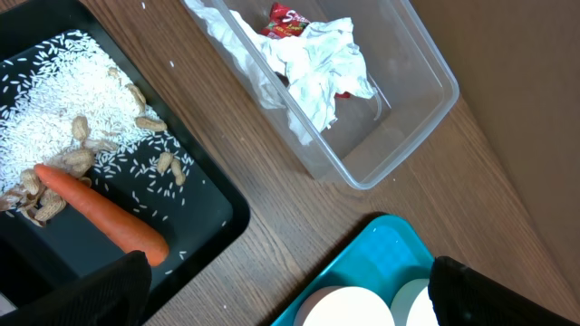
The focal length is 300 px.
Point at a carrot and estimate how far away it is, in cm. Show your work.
Position in the image: (131, 234)
Endpoints: (36, 165), (164, 259)
Span in the image = sqrt((164 - 36)^2 + (259 - 165)^2) = 159 px
True span: about 13.8 cm
Depth = focal length * true span / span in the image = 300 * 13.8 / 159 = 26.0 cm
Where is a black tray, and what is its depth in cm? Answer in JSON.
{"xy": [55, 254], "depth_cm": 26.5}
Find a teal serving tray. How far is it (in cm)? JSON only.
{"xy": [385, 259], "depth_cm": 39.4}
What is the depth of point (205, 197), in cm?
31.7
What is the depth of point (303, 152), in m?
0.338
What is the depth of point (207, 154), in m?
0.303
